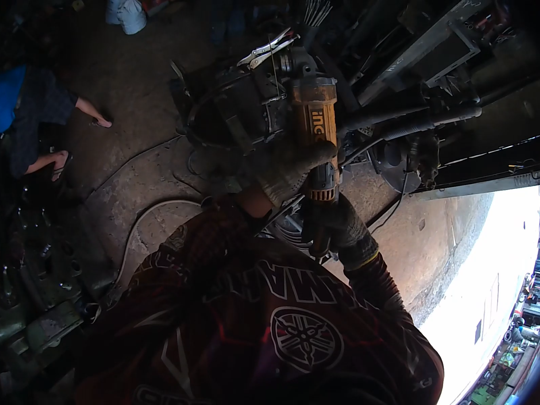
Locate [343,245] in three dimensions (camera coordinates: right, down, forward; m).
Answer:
(0.131, 0.075, 0.348)

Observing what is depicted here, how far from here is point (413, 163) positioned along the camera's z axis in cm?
47.1

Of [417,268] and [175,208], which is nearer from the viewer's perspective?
[175,208]

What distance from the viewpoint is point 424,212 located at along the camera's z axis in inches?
64.93

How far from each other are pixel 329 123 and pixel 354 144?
397 mm

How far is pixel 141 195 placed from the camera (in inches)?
51.31

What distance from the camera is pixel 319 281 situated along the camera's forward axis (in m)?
0.304

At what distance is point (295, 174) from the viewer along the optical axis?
29.0cm

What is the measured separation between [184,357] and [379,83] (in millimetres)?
792

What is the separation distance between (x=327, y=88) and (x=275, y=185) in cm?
16.2

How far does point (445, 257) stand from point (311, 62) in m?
3.057

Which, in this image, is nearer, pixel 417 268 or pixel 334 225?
pixel 334 225

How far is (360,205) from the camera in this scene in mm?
1482

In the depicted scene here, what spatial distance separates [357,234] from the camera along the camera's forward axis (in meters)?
0.333

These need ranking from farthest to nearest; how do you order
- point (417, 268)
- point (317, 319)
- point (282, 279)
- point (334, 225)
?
point (417, 268), point (334, 225), point (282, 279), point (317, 319)

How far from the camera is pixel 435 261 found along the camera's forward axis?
6.171 feet

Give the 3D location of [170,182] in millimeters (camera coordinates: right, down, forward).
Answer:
(-695, -144, 1335)

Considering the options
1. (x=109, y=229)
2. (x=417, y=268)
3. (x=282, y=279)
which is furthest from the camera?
(x=417, y=268)

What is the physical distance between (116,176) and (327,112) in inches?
64.87

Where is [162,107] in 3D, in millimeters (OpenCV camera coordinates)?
(-896, -817, 1457)

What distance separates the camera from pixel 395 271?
166.4 cm

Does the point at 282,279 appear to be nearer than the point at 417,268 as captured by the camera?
Yes

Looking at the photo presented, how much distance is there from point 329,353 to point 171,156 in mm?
1504
